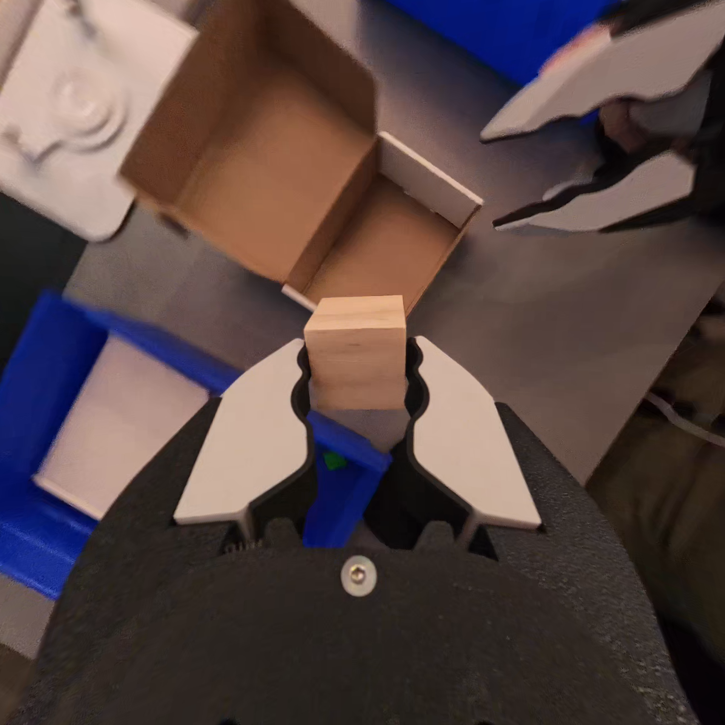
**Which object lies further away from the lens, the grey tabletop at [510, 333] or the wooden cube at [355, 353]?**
grey tabletop

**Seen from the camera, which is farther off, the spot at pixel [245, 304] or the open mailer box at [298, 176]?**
spot at pixel [245, 304]

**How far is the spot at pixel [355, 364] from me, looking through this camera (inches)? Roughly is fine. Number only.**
5

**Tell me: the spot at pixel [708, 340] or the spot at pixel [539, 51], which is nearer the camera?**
spot at pixel [539, 51]

